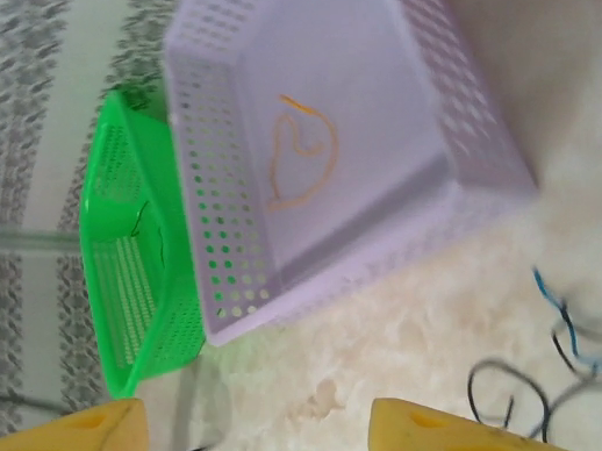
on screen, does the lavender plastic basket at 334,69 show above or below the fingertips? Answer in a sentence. The lavender plastic basket at 334,69 appears above the fingertips in the 2D image.
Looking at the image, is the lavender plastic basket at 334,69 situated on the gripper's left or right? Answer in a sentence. Horizontally, the lavender plastic basket at 334,69 is offset from the gripper to the right.
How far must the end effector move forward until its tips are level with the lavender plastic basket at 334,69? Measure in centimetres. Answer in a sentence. The fingertips would draw even with the lavender plastic basket at 334,69 after a forward move of 33 cm.
